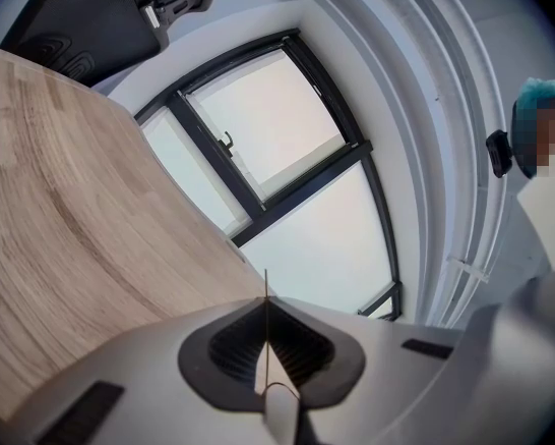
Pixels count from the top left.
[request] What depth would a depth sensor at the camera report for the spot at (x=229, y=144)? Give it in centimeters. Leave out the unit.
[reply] 76.8
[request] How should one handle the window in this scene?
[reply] It should be moved gently by its frame or latch, without pressing on the glass.
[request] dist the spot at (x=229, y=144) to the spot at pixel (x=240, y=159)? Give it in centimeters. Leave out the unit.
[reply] 10.6
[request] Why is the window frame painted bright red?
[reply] The window frame is not red; it is black or very dark.
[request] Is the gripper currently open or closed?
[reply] It appears to be closed.
